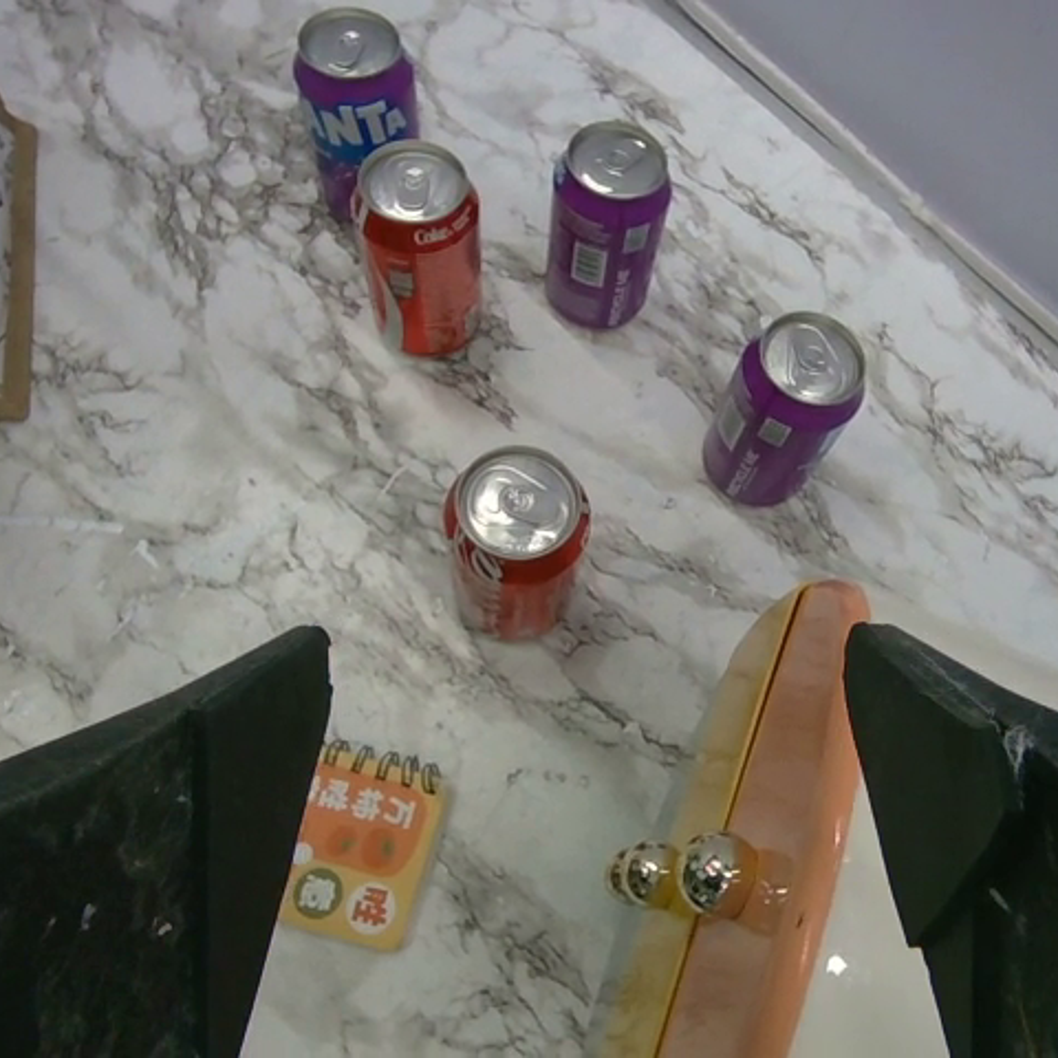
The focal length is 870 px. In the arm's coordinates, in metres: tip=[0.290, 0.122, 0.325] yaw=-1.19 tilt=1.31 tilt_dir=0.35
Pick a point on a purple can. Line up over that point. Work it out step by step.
Purple can: pixel (351, 65)
Spot straight below the gripper: (520, 830)
Offset right in the picture: about -0.110 m
Offset up in the picture: about 0.374 m
Picture right, in the arm's axes = (cos(yaw), sin(yaw)) = (cos(-1.19), sin(-1.19)) = (0.372, -0.928)
Picture up, in the arm's axes = (-sin(yaw), cos(yaw)) = (0.928, 0.372)
Move = offset right * picture right + offset up * picture up = -0.110 * (0.372, -0.928) + 0.374 * (0.928, 0.372) = (0.306, 0.241) m
New position = tip + move = (0.290, 0.122) + (0.306, 0.241) = (0.596, 0.363) m
Length of the move = sqrt(0.306^2 + 0.241^2) = 0.390 m
Already lined up (within 0.02 m)? 0.390 >= 0.02, so no
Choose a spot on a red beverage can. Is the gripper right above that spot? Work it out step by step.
Red beverage can: pixel (514, 508)
Spot straight below the gripper: (520, 830)
Offset right in the picture: about -0.012 m
Offset up in the picture: about 0.119 m
Picture right, in the arm's axes = (cos(yaw), sin(yaw)) = (cos(-1.19), sin(-1.19)) = (0.372, -0.928)
Picture up, in the arm's axes = (-sin(yaw), cos(yaw)) = (0.928, 0.372)
Move = offset right * picture right + offset up * picture up = -0.012 * (0.372, -0.928) + 0.119 * (0.928, 0.372) = (0.106, 0.055) m
New position = tip + move = (0.290, 0.122) + (0.106, 0.055) = (0.396, 0.177) m
Length of the move = sqrt(0.106^2 + 0.055^2) = 0.119 m
Lined up (within 0.02 m)? 0.119 >= 0.02, so no
